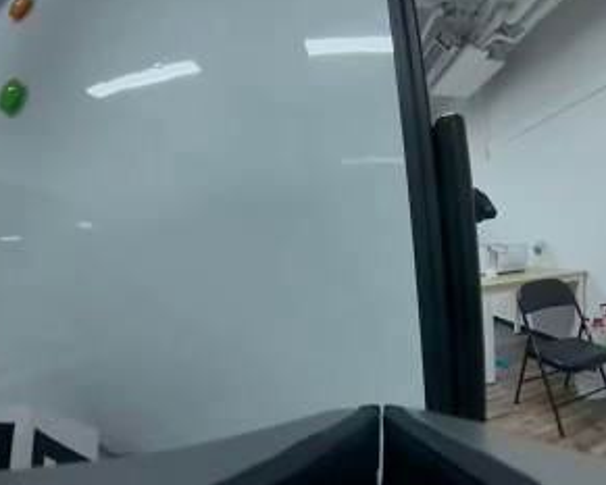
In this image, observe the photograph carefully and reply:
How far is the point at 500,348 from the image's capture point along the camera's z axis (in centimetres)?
252.2

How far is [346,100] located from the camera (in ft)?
0.66

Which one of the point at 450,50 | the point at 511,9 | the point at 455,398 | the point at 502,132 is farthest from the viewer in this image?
the point at 502,132

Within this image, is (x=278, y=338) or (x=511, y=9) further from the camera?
(x=511, y=9)

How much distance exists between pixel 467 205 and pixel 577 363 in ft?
5.69

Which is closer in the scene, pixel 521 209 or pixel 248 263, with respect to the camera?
pixel 248 263

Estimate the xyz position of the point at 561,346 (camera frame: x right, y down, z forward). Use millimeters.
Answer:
(1504, 633, 1414)

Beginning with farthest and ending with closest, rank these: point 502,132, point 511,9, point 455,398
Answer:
point 502,132 > point 511,9 > point 455,398

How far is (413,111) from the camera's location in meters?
0.19

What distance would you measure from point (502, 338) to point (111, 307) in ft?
11.35

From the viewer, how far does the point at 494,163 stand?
3.25 m

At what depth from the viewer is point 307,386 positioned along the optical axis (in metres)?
0.20

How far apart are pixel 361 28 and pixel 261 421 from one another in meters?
0.28

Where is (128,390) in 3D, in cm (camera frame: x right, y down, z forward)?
(-13.1, 10.4, 21.4)

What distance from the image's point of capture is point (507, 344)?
2.57 meters

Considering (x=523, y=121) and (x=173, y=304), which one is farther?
(x=523, y=121)

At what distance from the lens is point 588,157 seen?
1821mm

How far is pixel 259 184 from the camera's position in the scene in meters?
0.21

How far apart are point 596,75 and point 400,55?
2825 mm

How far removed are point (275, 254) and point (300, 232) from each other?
21 millimetres

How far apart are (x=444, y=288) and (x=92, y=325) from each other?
0.25m

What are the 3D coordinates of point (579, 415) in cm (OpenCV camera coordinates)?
(159.4, 106.0, 126.4)

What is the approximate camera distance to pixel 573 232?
80.53 inches
